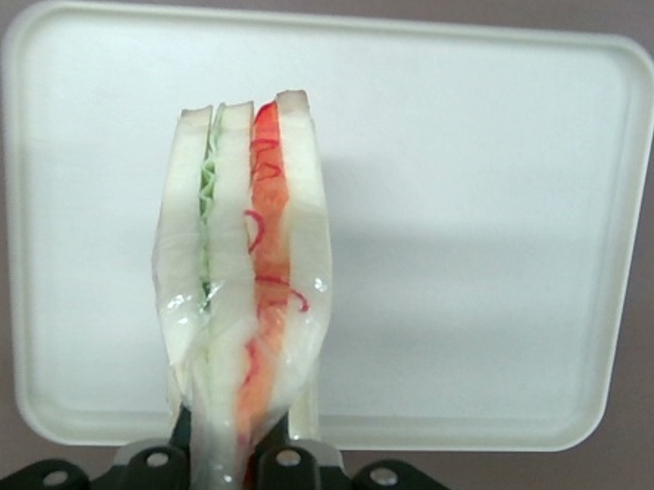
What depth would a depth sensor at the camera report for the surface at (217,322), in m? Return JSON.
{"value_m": 0.136}
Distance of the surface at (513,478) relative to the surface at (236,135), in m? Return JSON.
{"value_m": 0.340}
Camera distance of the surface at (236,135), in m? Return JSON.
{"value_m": 0.176}
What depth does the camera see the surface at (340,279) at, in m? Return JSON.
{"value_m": 0.360}
